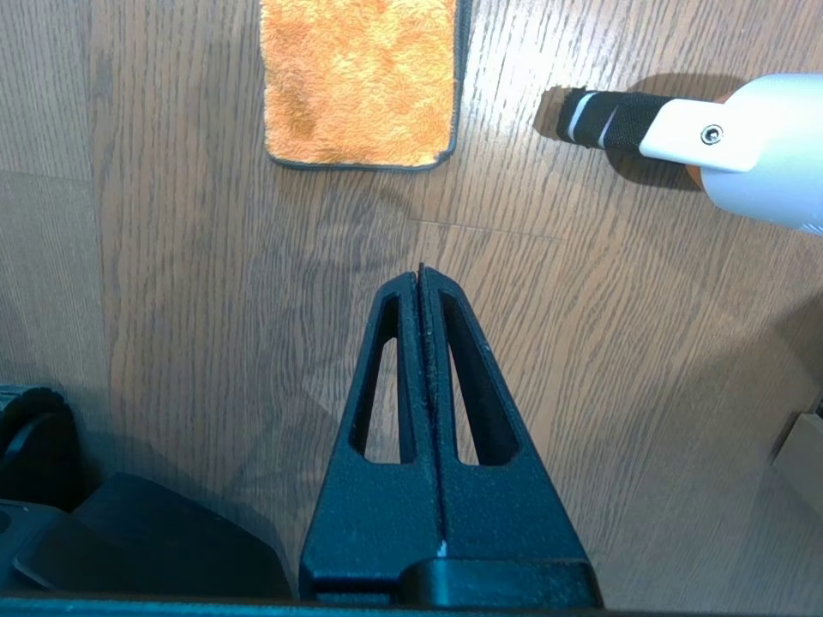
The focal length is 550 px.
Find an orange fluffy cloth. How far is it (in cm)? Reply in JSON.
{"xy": [361, 54], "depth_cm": 37.0}
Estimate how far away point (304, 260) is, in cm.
43.6
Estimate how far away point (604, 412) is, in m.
0.470
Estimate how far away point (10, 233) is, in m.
0.445
